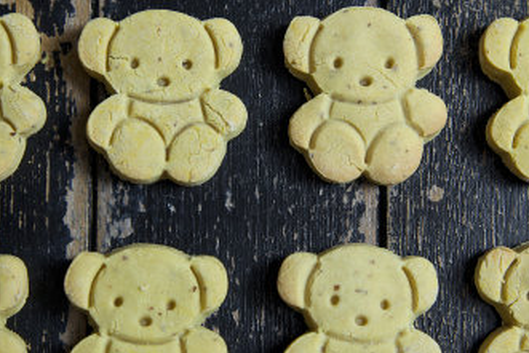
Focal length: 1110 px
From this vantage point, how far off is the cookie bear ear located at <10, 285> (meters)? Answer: 0.304 m.
